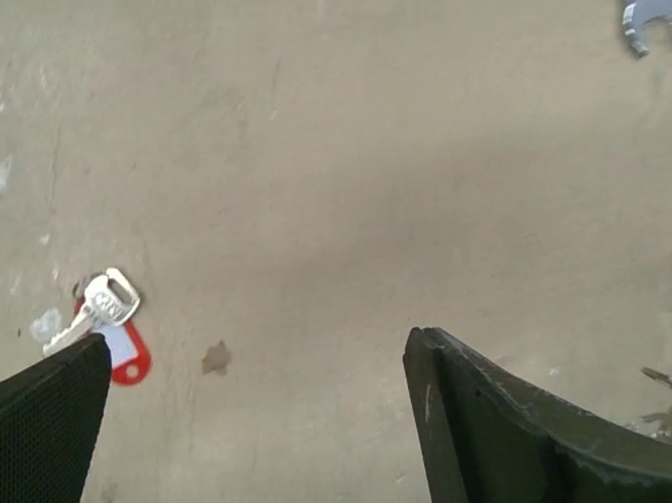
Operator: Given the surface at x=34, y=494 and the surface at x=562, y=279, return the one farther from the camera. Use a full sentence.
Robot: Of the surface at x=34, y=494 and the surface at x=562, y=279, the camera is farther from the surface at x=562, y=279.
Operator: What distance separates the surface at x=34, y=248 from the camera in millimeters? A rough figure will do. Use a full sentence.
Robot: From where the picture was taken, the surface at x=34, y=248 is about 261 mm away.
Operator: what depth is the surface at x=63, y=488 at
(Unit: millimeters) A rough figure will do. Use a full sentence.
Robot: In this image, the depth of the surface at x=63, y=488 is roughly 104 mm.
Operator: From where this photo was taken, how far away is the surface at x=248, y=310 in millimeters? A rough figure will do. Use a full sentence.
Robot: The camera is separated from the surface at x=248, y=310 by 280 mm.
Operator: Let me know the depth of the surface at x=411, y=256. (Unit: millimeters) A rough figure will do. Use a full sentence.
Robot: The estimated depth of the surface at x=411, y=256 from the camera is 294 mm.
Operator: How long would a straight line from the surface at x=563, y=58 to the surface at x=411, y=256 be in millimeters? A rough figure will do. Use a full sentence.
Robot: The Euclidean distance from the surface at x=563, y=58 to the surface at x=411, y=256 measures 131 mm.
